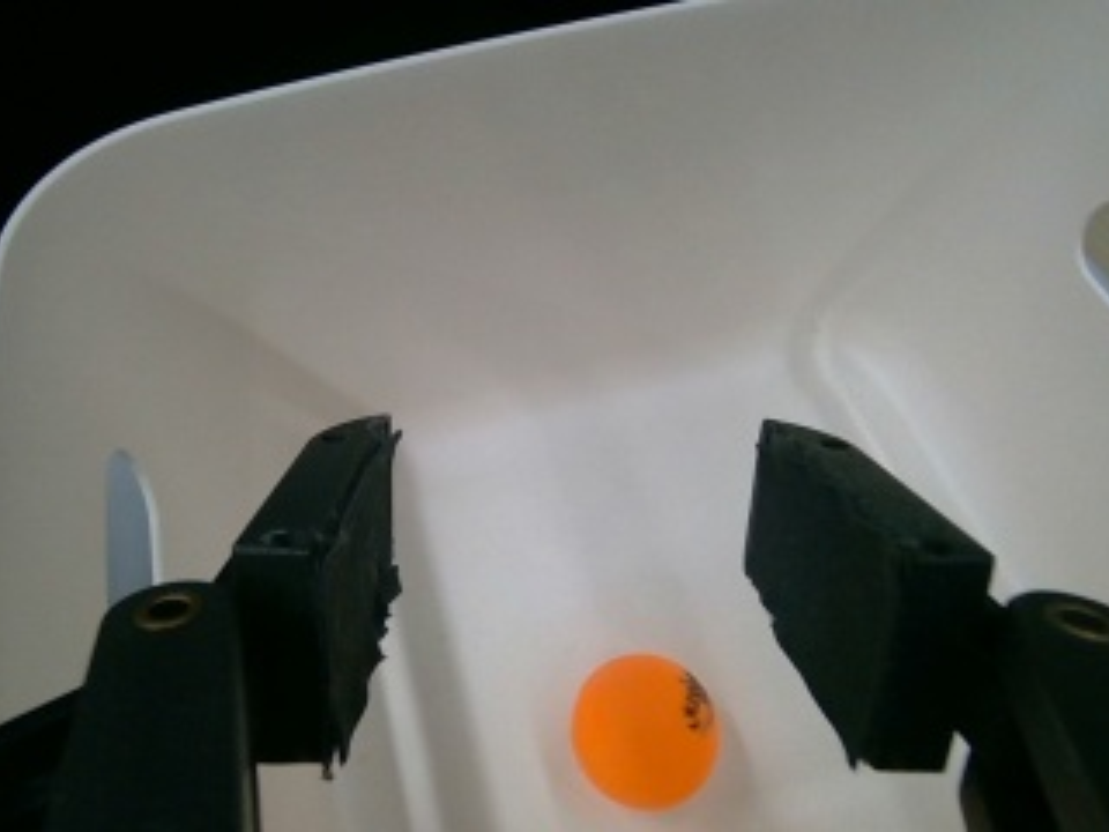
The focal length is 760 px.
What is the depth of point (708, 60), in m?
0.18
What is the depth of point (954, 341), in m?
0.25
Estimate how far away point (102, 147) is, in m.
0.15
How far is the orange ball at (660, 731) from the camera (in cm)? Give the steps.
True span ≈ 4.1 cm
Edge pixels: (573, 731), (715, 731)
Apparent span = 715 − 573 = 142 px
Depth = focal length × true span ÷ apparent span = 760 × 4.1 ÷ 142 = 21.9 cm
